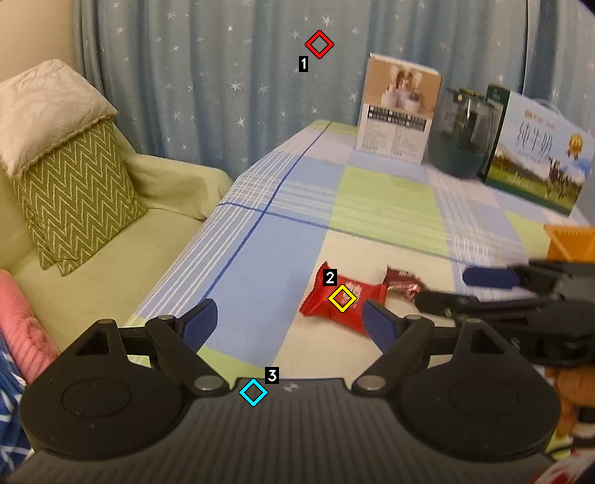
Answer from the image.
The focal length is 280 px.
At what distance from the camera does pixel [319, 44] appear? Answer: 58.6 cm
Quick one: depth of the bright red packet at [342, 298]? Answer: 20.3 cm
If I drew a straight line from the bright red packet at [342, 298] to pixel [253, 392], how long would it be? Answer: 15.4 cm
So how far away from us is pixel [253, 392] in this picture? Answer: 5.7 cm
